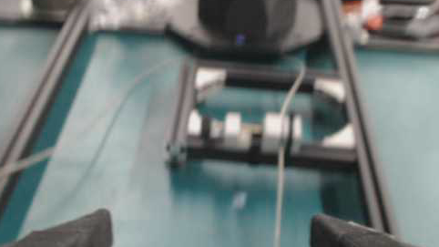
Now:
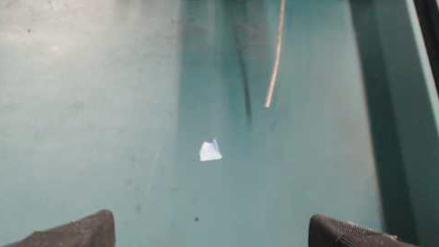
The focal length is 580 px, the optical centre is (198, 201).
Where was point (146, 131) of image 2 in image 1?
out of view
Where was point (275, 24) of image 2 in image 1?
[273, 228]
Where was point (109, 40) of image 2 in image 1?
[168, 241]
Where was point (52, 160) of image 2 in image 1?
out of view
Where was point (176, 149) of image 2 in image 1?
out of view
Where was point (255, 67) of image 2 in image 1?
out of view
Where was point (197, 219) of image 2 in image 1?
out of view
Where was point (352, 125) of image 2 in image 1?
out of view
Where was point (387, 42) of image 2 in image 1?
hidden
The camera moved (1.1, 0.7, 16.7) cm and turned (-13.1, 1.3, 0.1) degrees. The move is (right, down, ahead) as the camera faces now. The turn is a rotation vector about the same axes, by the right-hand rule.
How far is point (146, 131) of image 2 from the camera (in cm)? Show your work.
Match in image 1: out of view, so can't triangulate
Depth by eye ≈ 26.1 cm
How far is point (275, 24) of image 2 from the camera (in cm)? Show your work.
Match in image 1: (273, 228)
Lens distortion: small
Corrected for the turn = (273, 228) rotated by (13.1, -1.3, -0.1) degrees = (261, 94)
Disparity in y = 94 - 24 = 70 px
Pixels from centre = 94 - 201 = -107 px
Depth = (focal length · move down - pixels from centre · move ahead) / disparity = (580 · 0.7 - (-107) · 16.7) / 70 = (406 - (-1786.9)) / 70 = 2192.9 / 70 = 31.3 cm
